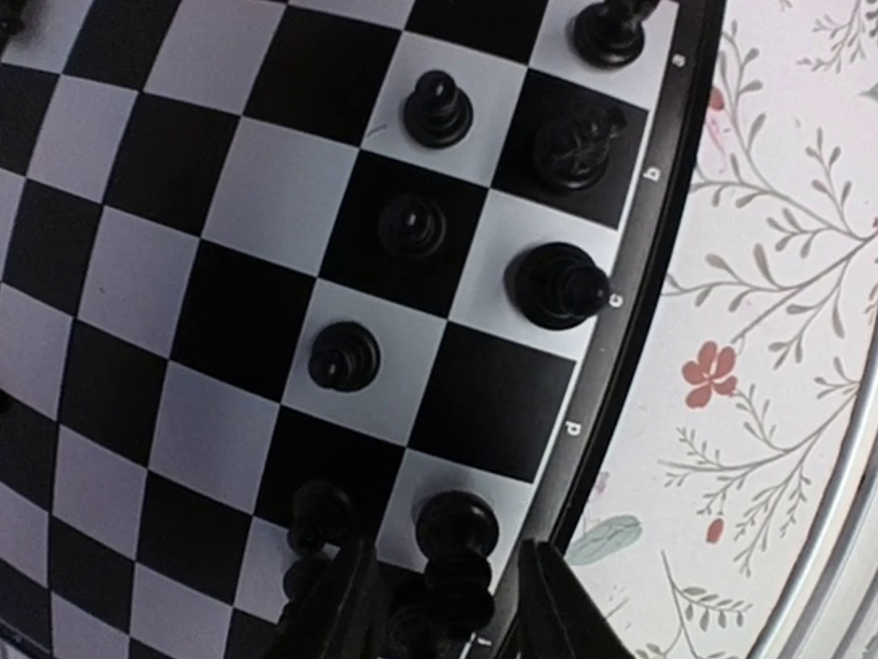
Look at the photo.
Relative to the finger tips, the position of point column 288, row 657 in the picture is lower.
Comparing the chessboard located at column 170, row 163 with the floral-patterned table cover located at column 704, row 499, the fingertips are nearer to the floral-patterned table cover.
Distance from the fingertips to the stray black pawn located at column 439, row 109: 3 inches.
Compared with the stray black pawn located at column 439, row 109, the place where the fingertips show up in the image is lower.
